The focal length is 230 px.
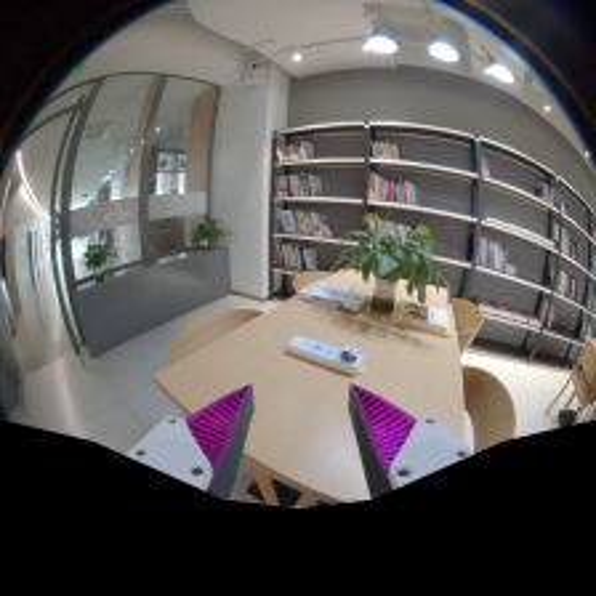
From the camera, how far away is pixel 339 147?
210.2 centimetres

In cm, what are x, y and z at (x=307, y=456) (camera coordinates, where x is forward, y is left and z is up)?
(31.5, -1.4, -26.0)

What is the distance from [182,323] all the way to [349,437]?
7.296 ft

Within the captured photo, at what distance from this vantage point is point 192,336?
728mm

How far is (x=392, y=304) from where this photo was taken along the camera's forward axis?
847 mm

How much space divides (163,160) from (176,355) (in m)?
2.686

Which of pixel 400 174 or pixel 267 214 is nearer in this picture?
pixel 400 174

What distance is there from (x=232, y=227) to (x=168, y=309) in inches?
49.18

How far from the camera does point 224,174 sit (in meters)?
2.519

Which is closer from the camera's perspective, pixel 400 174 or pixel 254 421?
pixel 254 421

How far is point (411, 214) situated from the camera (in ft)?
6.574

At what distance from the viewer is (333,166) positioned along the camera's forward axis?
2195 millimetres

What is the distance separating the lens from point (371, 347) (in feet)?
2.079

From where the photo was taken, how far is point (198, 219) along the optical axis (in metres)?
2.763

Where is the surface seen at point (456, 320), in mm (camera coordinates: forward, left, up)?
(1080, -883, -131)

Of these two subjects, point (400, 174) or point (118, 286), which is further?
point (400, 174)

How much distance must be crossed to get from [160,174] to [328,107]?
213.5 cm

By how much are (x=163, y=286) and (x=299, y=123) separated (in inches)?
95.41

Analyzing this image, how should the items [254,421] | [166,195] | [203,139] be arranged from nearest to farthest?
[254,421], [166,195], [203,139]

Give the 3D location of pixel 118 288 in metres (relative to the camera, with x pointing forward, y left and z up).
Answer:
(1.623, 1.622, 0.077)

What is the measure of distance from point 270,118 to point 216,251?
1733mm

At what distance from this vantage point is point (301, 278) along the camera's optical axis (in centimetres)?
127.9

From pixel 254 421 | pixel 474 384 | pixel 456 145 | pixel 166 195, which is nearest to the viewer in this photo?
pixel 254 421
